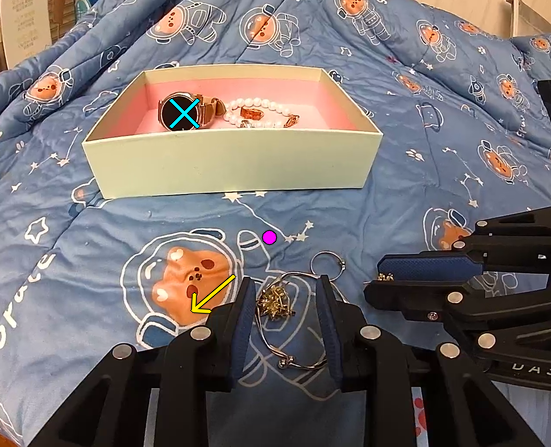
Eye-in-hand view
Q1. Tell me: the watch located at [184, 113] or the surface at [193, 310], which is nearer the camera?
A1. The surface at [193, 310].

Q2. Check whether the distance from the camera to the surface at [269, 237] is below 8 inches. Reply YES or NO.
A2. YES.

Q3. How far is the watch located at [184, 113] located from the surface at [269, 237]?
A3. Roughly 5.5 inches.

